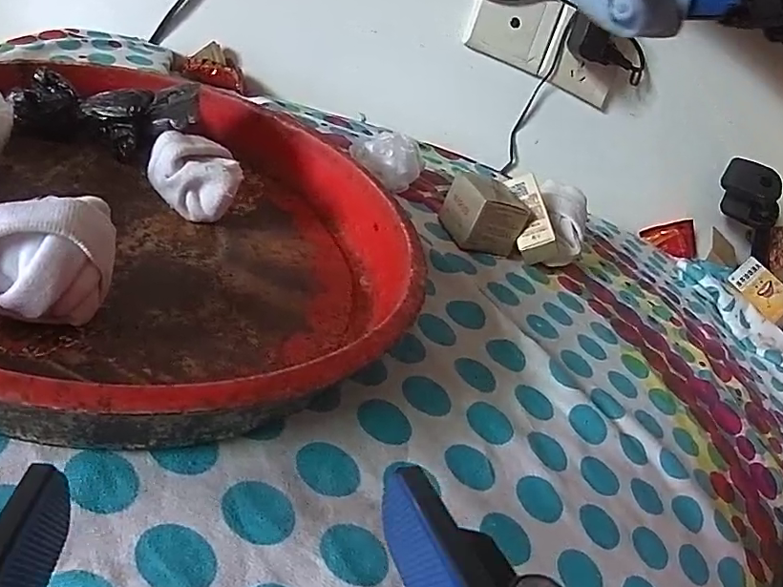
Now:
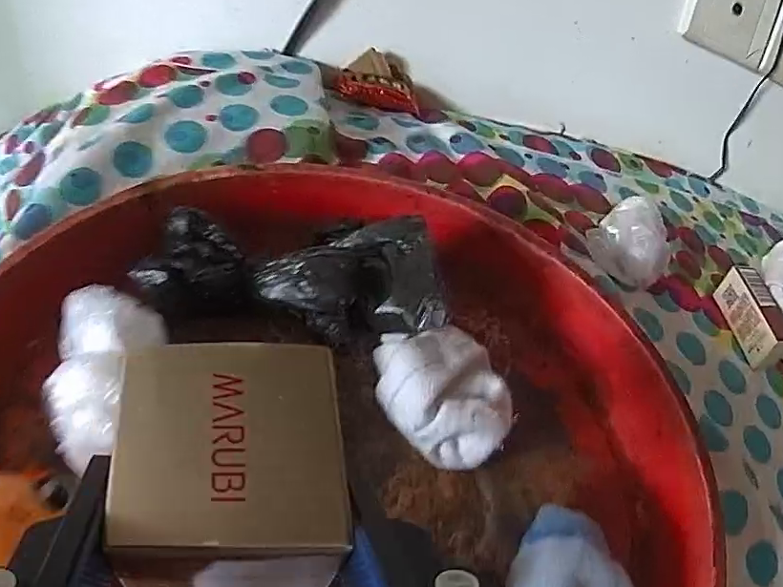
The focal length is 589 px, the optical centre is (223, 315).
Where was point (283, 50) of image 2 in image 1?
[149, 39]
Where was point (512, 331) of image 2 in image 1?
[268, 183]
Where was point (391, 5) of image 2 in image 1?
[236, 13]
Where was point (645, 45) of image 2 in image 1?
[432, 52]
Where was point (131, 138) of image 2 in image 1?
[23, 57]
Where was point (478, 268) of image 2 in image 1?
[247, 144]
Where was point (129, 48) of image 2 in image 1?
[38, 25]
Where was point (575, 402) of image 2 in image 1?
[311, 220]
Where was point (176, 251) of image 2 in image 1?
[33, 86]
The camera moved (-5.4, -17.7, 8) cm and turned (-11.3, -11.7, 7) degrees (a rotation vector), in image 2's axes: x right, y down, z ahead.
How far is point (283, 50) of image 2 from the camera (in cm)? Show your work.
Match in image 1: (149, 39)
Lens distortion: too large to triangulate
Estimated depth ~ 41.5 cm
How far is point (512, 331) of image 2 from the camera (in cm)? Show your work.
Match in image 1: (268, 183)
Lens distortion: too large to triangulate
Estimated depth ~ 26.8 cm
